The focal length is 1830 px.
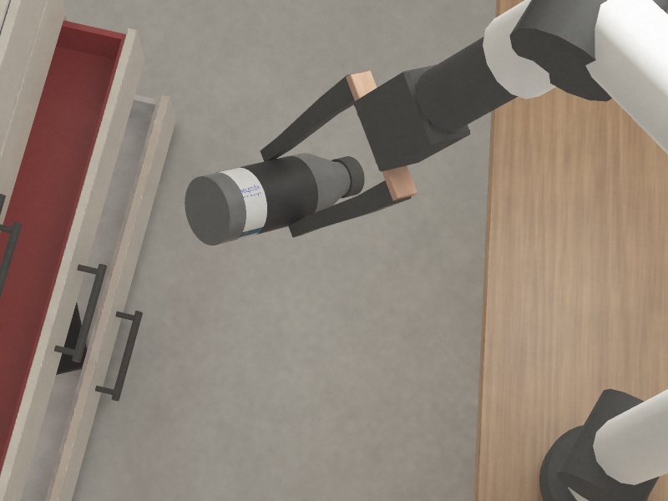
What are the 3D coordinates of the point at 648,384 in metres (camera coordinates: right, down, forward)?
(0.284, 0.121, 1.657)

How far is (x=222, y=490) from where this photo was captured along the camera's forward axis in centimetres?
254.3

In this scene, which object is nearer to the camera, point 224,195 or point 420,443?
point 224,195

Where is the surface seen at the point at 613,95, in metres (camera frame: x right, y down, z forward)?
(0.160, -0.089, 1.052)

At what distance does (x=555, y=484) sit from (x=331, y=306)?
1.042 meters

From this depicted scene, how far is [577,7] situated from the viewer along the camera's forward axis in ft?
3.468

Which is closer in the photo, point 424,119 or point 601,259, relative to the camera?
point 424,119

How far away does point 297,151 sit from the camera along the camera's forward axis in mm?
2675

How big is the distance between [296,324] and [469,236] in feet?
0.920

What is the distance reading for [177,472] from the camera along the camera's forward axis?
2550 millimetres

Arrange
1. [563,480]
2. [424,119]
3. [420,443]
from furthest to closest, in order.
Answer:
[420,443], [563,480], [424,119]

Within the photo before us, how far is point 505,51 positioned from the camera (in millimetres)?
1115

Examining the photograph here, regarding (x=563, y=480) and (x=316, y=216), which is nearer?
(x=316, y=216)

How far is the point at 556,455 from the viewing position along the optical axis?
160.5 centimetres

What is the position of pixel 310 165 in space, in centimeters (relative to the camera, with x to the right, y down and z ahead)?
(-1.7, -6.2, 133.4)

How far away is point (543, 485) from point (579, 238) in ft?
0.783

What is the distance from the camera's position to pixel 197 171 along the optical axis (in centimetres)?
266.6

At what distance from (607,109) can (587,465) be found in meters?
0.417

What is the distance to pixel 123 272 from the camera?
253.0cm

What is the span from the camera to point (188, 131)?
8.801 feet

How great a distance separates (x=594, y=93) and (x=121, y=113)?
1355 mm

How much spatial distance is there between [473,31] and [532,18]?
1.670 m

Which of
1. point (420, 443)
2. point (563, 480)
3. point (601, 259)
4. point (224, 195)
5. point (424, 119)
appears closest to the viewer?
point (424, 119)
